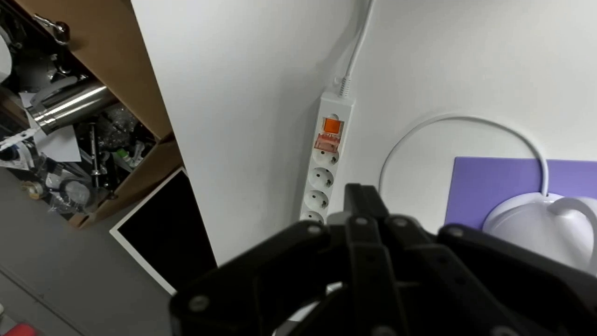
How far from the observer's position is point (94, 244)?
1200 millimetres

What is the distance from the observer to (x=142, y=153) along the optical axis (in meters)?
1.098

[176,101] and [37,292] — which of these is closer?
[176,101]

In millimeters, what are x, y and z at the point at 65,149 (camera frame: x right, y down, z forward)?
(-705, -60, 1031)

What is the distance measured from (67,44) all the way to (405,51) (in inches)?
32.41

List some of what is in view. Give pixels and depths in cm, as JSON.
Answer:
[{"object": "purple mat", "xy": [481, 181], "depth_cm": 51.1}, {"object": "main adapter", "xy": [324, 160], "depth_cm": 52.0}, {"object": "cardboard box", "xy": [112, 61], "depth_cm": 91.2}, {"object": "white table", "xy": [242, 93], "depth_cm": 53.6}, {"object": "steel cylinder", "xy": [77, 105], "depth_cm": 89.2}]

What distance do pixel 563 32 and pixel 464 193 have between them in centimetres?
24.1

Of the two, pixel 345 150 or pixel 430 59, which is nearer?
pixel 430 59

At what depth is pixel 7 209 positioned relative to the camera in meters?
1.088

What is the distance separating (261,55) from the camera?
1.641 feet

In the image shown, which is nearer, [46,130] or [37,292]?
[46,130]

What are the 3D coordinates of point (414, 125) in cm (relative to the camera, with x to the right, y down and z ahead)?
(16.6, -6.4, 49.6)

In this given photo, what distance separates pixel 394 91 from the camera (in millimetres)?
479

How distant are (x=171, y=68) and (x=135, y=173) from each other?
56.5cm

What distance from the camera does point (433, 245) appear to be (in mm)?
105

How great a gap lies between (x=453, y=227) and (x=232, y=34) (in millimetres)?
458

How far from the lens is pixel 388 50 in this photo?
1.493 feet

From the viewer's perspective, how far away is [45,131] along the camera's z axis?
0.877 metres
